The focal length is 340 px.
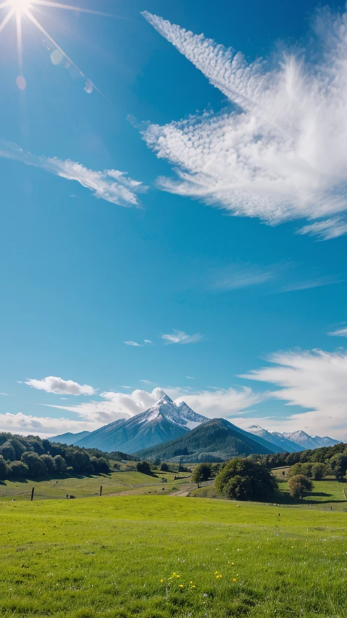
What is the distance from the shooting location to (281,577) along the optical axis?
11.6 meters

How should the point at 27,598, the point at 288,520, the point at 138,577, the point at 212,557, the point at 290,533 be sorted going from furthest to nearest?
the point at 288,520 > the point at 290,533 > the point at 212,557 > the point at 138,577 > the point at 27,598

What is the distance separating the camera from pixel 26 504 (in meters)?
58.7

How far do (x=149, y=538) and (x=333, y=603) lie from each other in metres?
16.4

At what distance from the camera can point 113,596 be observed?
1070cm

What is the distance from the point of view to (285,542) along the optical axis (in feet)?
60.6

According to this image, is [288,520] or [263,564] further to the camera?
[288,520]

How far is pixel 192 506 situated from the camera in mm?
70254

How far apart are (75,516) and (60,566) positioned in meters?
36.2

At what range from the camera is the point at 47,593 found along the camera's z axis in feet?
36.0

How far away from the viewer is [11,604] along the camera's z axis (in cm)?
989

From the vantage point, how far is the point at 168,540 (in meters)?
21.4

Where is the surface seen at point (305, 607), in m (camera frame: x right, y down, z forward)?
(3.76, 8.53, 9.70)

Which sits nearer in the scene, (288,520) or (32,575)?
(32,575)

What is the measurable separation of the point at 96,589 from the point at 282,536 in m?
17.5

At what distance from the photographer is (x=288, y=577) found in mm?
11627

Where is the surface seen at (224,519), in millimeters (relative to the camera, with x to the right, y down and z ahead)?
(7752, 32229, 51717)

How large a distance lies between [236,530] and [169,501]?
52.3 meters

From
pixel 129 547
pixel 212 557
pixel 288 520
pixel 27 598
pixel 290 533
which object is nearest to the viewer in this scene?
pixel 27 598

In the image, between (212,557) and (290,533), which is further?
(290,533)

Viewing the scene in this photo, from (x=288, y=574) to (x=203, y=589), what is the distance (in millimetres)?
3354

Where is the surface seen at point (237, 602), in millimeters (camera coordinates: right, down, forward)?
(1853, 8584, 9896)

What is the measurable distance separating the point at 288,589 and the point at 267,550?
6.31 metres
